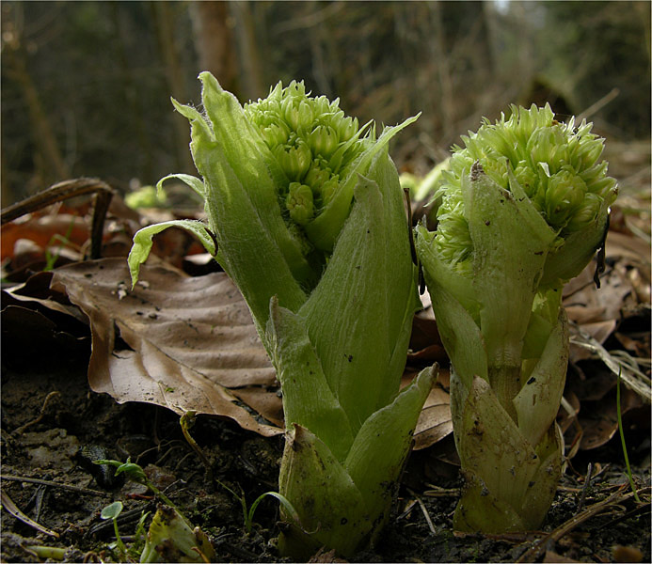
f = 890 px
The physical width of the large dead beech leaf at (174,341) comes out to 45 mm.
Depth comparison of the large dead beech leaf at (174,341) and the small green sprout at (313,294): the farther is the large dead beech leaf.
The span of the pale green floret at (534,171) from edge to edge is 38 mm.
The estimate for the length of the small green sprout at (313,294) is 106 mm.
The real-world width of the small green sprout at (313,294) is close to 65 mm.
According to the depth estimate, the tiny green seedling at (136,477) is 220 mm from the camera.
